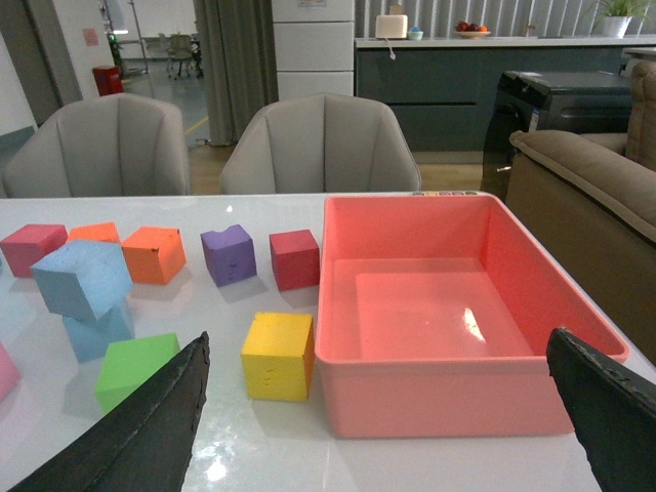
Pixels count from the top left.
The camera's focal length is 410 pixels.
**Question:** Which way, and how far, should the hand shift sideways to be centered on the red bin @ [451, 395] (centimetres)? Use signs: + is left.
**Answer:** -9.1

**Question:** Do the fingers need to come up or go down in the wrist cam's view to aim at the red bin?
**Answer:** down

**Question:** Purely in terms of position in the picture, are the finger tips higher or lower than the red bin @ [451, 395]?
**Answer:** higher

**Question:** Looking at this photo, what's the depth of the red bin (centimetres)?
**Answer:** 32.7

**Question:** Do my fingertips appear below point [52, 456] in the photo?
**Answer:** no

